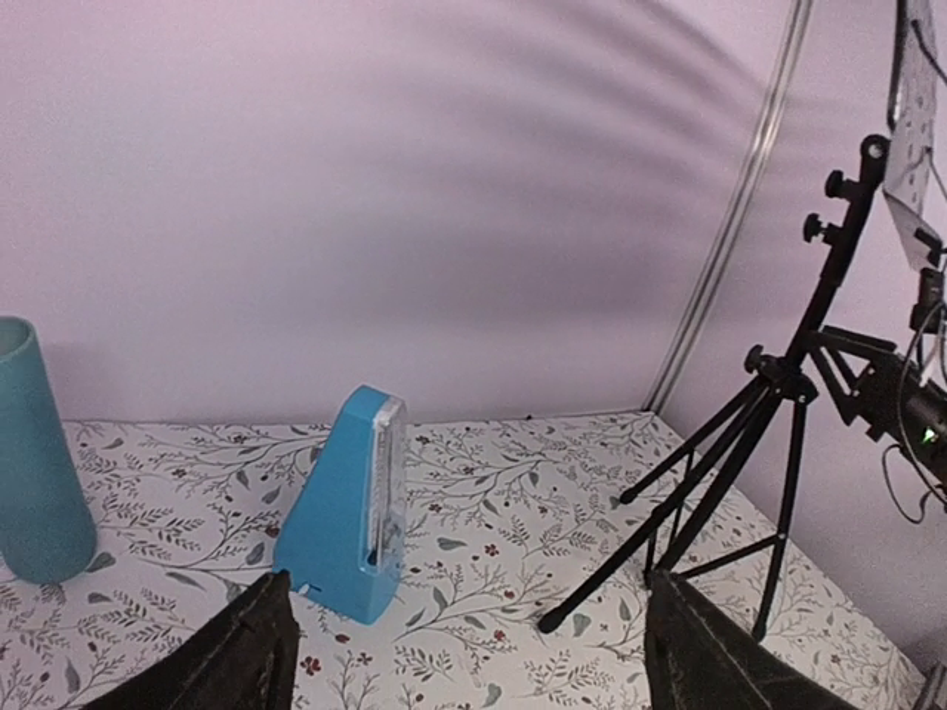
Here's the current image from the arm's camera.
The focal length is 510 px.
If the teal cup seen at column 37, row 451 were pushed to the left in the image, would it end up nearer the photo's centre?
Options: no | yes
no

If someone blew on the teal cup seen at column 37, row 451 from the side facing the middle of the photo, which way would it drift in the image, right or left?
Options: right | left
left

